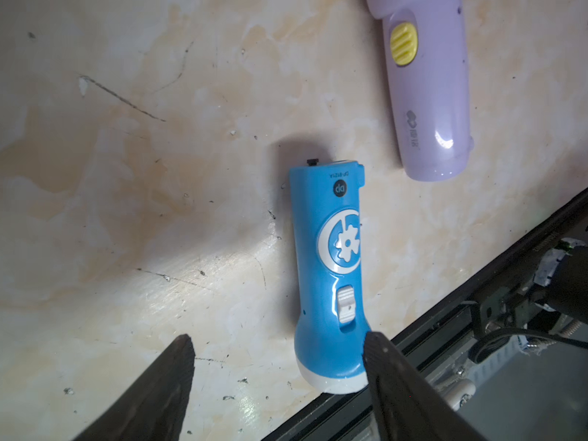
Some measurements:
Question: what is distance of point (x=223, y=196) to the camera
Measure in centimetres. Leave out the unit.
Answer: 13.2

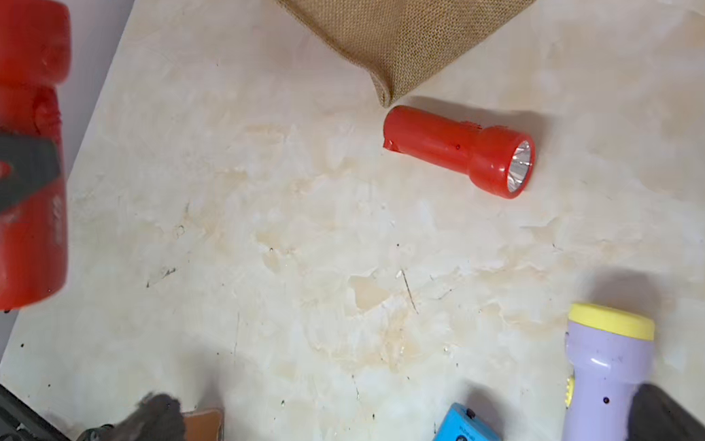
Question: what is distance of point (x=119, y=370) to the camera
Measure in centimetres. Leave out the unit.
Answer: 55.1

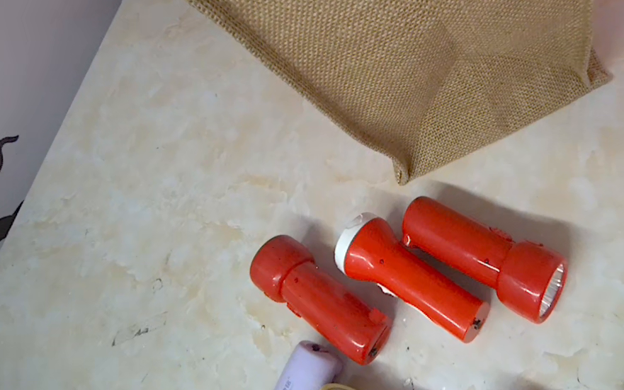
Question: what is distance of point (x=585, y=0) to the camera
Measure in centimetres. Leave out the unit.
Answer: 24.8

